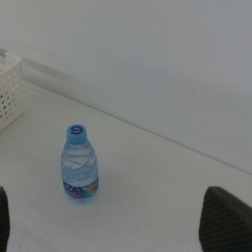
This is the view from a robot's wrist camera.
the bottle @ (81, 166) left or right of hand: Left.
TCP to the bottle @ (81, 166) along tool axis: 35 centimetres.
